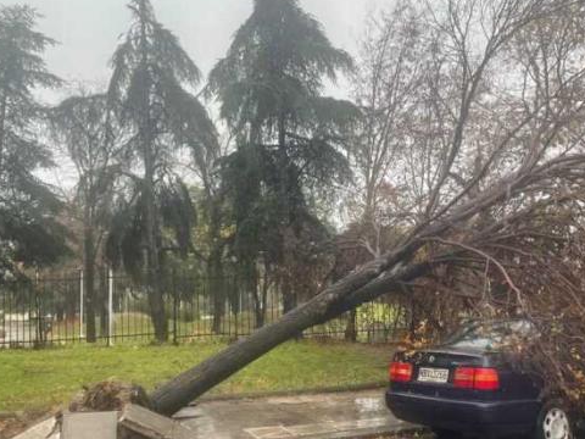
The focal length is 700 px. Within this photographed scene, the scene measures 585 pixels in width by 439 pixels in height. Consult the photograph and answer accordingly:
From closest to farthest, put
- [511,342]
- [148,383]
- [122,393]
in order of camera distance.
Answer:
[511,342]
[122,393]
[148,383]

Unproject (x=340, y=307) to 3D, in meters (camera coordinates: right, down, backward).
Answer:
(0.65, 1.20, -9.38)

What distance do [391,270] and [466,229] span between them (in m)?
1.25

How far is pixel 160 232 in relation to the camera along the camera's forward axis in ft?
66.9

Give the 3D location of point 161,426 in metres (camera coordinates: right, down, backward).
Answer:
(-1.40, 2.22, -7.59)

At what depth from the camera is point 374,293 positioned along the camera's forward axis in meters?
9.53

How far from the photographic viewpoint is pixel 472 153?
13554 millimetres

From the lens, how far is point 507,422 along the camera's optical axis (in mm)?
6423

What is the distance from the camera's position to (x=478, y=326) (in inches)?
291

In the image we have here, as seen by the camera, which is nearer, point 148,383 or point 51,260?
point 148,383

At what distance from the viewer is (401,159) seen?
646 inches

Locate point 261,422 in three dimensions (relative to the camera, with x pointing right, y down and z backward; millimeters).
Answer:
(-379, 2500, -8586)

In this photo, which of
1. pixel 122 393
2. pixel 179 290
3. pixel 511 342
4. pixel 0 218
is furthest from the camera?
pixel 0 218

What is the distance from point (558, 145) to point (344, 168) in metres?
9.15

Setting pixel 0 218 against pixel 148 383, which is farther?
pixel 0 218

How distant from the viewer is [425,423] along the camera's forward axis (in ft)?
22.7

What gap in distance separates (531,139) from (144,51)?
491 inches

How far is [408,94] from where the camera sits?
1505 cm

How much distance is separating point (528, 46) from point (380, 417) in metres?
5.68

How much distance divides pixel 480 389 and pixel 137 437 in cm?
355

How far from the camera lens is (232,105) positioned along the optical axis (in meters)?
18.2

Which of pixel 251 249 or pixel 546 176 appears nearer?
pixel 546 176

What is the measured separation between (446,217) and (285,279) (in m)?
5.84
